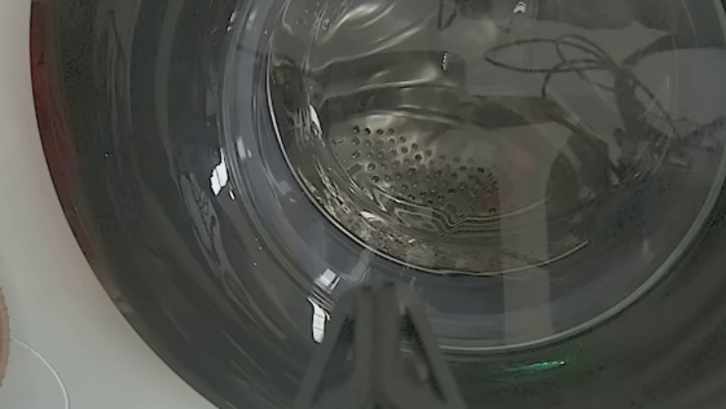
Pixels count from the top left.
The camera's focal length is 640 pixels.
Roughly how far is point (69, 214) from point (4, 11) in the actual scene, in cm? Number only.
11.6
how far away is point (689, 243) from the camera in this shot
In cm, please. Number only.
34.3
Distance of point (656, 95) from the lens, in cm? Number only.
33.0
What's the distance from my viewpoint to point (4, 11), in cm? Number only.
34.9
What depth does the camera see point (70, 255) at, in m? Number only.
0.425
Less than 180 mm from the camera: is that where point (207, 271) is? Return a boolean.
false
